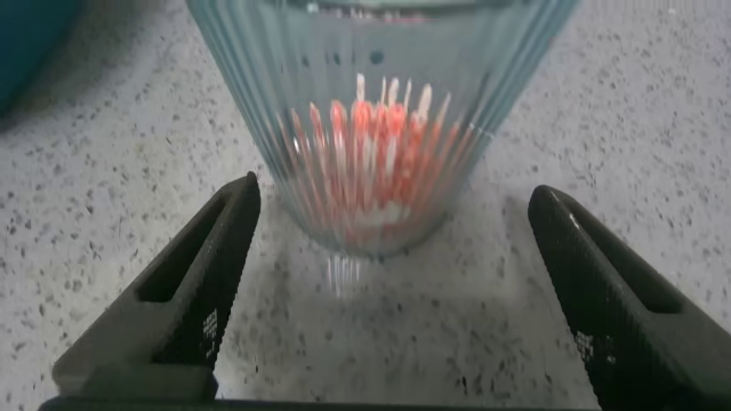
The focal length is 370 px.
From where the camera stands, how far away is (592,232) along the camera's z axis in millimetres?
99

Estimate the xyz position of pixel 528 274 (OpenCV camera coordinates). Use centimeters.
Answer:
(6.3, 2.5, 14.2)

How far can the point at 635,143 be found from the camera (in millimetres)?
174

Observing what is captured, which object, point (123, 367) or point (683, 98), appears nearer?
point (123, 367)

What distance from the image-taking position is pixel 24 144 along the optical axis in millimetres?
164

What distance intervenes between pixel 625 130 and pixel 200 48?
22.0cm

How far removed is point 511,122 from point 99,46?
0.714 ft

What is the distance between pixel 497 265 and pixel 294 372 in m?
0.084

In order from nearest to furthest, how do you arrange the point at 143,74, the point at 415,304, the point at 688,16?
1. the point at 415,304
2. the point at 143,74
3. the point at 688,16

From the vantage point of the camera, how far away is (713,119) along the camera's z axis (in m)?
0.183

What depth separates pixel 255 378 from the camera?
122mm

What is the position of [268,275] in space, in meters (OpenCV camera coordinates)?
(-0.035, 0.025, 0.139)

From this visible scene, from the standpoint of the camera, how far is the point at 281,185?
147mm

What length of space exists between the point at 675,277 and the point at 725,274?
2.1 cm

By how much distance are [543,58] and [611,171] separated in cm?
7.3

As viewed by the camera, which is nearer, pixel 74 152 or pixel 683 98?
pixel 74 152

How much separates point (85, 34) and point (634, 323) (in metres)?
0.269

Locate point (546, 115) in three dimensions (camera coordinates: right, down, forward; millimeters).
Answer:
(90, -46, 181)

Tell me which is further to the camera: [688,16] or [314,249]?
[688,16]

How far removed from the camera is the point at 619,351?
0.259 ft

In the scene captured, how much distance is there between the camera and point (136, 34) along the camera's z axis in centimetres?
20.1

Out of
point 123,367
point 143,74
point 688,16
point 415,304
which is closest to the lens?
point 123,367

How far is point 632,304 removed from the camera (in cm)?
7.8
